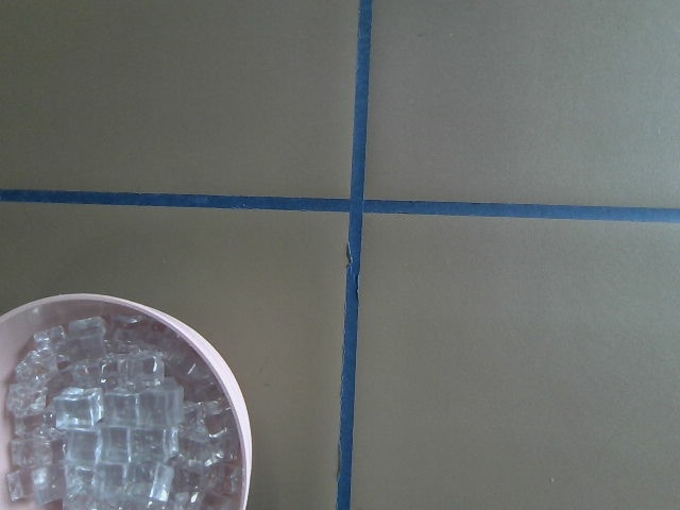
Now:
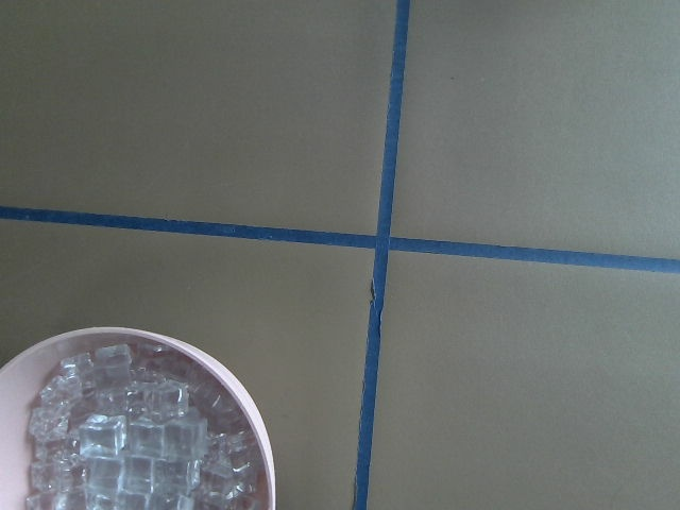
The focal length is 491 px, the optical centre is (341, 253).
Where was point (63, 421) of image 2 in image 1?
[40, 396]
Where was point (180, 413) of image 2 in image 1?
[156, 383]
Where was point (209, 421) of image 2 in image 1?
[186, 390]
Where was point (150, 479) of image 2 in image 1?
[127, 449]
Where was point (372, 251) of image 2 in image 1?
[346, 214]
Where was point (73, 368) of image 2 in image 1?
[47, 341]
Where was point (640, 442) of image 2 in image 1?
[626, 395]
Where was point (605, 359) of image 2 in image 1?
[586, 313]
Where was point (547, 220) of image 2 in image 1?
[522, 174]
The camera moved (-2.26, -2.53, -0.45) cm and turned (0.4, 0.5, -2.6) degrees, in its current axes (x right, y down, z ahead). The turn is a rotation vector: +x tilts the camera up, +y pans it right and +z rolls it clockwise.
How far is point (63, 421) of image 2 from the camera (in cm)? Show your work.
Match in image 1: (40, 396)
Lens distortion: small
Without the rotation = (40, 396) rotated by (-0.4, -0.5, 2.6) degrees = (27, 387)
Disparity in x = 27 − 63 = -36 px
Pixels from centre = 27 − 341 = -314 px
Depth = (focal length × move right − pixels from centre × move ahead) ÷ disparity = (491 × (-2.26) − (-314) × (-0.45)) ÷ (-36) = (-1109.66 − 141.3) ÷ (-36) = -1250.96 ÷ (-36) = 34.7 cm
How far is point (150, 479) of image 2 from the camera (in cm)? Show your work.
Match in image 1: (127, 449)
Lens distortion: small
Without the rotation = (127, 449) rotated by (-0.4, -0.5, 2.6) degrees = (112, 444)
Disparity in x = 112 − 150 = -38 px
Pixels from centre = 112 − 341 = -229 px
Depth = (focal length × move right − pixels from centre × move ahead) ÷ disparity = (491 × (-2.26) − (-229) × (-0.45)) ÷ (-38) = (-1109.66 − 103.05) ÷ (-38) = -1212.71 ÷ (-38) = 31.9 cm
